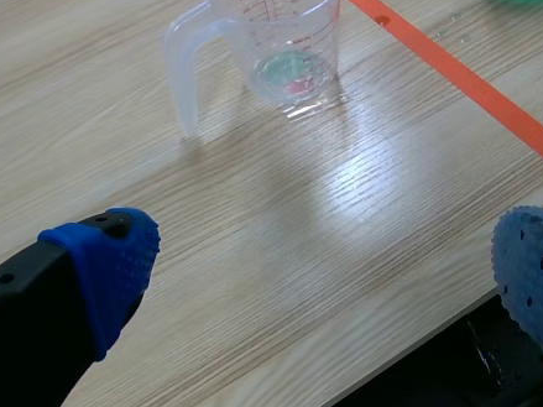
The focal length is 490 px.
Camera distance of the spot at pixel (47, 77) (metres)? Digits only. 0.443
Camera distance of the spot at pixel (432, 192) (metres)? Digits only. 0.312
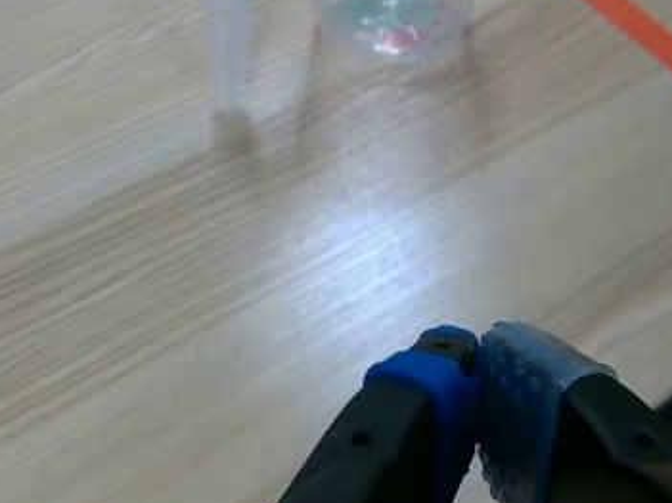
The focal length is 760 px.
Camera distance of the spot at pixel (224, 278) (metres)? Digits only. 0.303
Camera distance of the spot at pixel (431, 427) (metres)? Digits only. 0.106
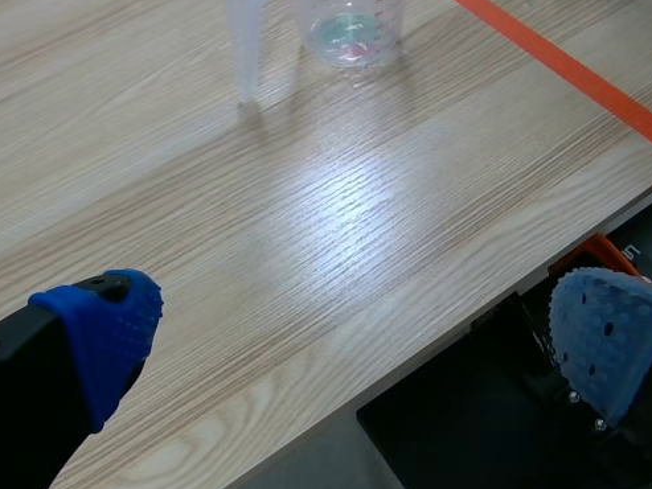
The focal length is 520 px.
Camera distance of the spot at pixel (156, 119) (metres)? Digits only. 0.375
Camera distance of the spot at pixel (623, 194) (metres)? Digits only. 0.315
